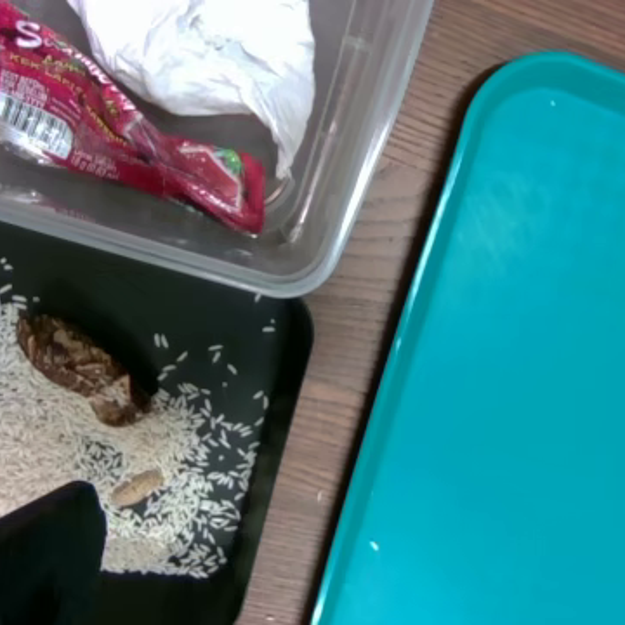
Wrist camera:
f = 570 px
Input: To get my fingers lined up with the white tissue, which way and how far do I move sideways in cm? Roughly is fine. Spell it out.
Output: seven centimetres left
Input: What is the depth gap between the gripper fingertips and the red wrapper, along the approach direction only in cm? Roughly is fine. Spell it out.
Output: seventeen centimetres
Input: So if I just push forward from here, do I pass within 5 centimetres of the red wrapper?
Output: no
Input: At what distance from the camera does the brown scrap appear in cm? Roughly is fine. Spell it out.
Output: twenty-six centimetres
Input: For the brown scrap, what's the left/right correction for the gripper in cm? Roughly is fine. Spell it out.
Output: fourteen centimetres left
